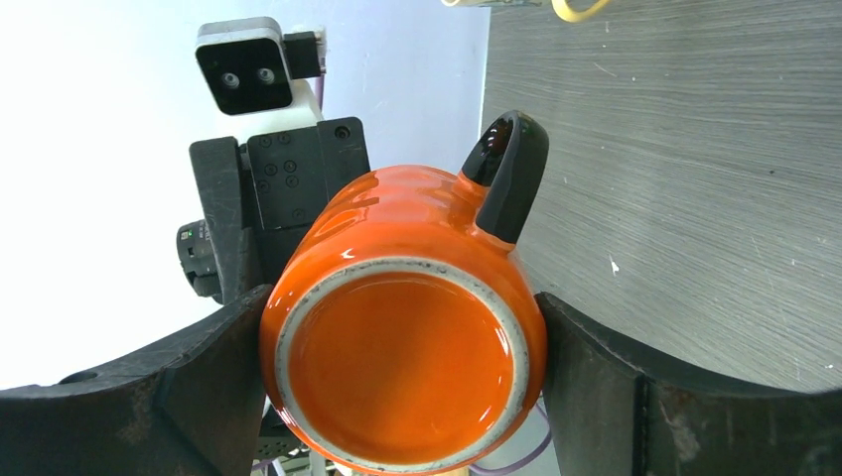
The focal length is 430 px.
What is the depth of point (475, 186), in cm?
13.9
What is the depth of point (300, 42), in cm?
21.5
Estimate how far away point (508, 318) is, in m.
0.11
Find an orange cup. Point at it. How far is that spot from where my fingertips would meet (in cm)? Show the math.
Where the fingertips would meet: at (407, 295), depth ≈ 14.9 cm
Orange cup: at (404, 332), depth ≈ 11.4 cm
Ahead = object depth − fingertip depth = 11.4 − 14.9 = -3.5 cm
Right of the fingertips ≈ 0.0 cm
Down from the fingertips ≈ 0.6 cm
Total distance = √(ahead² + right² + down²) = √((-3.5)² + 0.0² + 0.6²) = 3.6 cm
